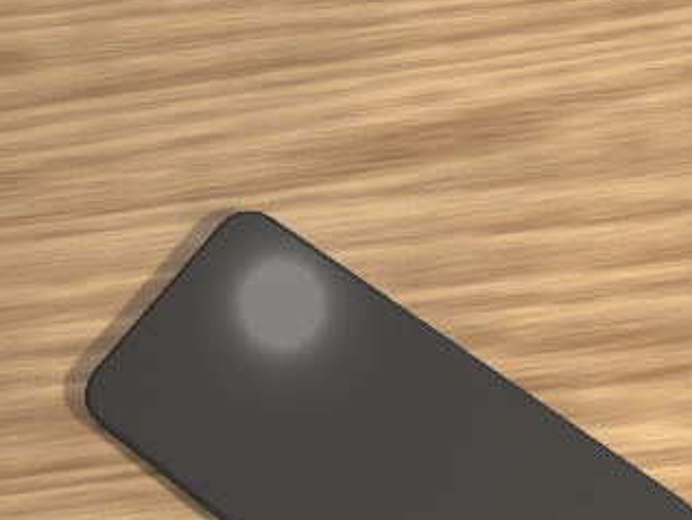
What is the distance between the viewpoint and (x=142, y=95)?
317 mm

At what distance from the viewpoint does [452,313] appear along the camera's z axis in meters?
0.289

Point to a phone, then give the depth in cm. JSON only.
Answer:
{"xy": [394, 477], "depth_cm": 26.3}

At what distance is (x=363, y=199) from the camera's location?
0.303 meters

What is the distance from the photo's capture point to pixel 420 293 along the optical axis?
0.292 m

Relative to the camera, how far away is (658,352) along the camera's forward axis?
285 mm

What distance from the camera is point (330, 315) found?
0.280 m

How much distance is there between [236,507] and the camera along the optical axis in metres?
0.259
